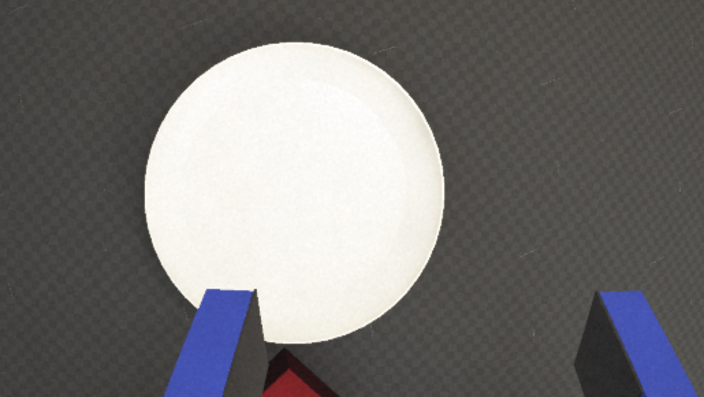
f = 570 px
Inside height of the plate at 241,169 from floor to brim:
2.5 centimetres
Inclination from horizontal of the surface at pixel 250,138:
0°
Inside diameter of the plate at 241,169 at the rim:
24.0 centimetres
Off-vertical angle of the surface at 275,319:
57°
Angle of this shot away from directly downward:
11°
